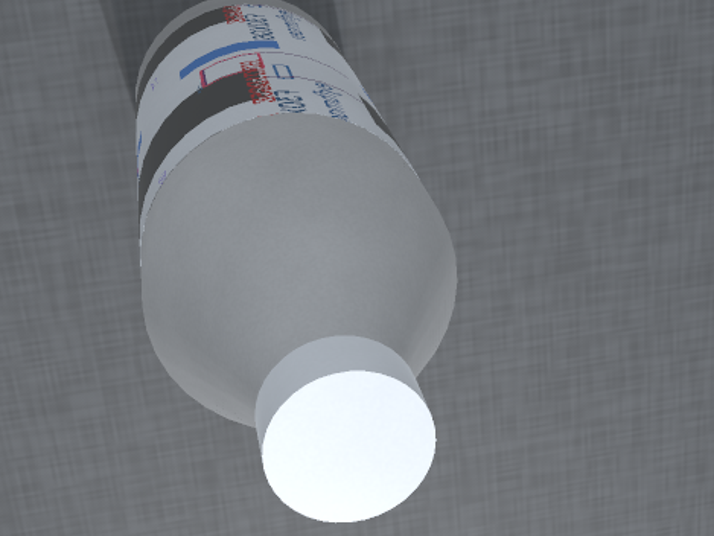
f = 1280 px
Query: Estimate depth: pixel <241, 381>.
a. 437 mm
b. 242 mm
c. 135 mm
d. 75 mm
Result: b
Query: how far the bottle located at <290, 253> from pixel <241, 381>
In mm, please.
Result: 26 mm.
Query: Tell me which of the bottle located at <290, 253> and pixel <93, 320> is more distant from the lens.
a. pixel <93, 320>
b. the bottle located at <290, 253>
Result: a
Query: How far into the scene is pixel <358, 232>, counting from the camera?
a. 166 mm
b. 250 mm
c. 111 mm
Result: b
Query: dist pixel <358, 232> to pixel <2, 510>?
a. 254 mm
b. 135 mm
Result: a
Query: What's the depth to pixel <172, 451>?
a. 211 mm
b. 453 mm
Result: b
